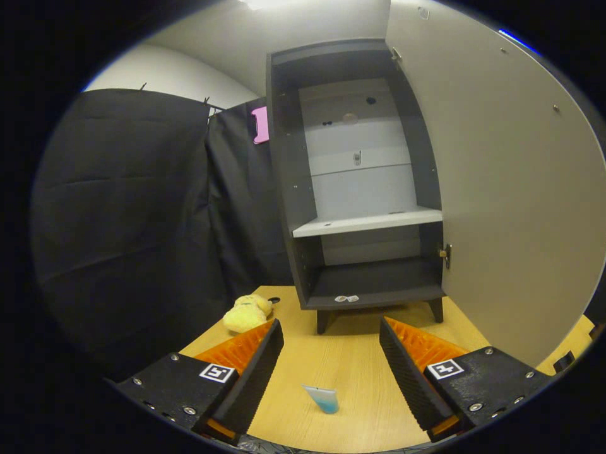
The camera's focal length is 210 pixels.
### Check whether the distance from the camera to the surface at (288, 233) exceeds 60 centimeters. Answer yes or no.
no

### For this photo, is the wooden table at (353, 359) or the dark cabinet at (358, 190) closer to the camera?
wooden table

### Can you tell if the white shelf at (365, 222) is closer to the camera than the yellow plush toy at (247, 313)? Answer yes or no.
yes

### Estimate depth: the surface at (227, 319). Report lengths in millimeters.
489

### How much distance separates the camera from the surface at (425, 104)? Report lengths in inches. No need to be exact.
11

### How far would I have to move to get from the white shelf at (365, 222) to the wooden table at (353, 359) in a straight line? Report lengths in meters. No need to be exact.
0.34

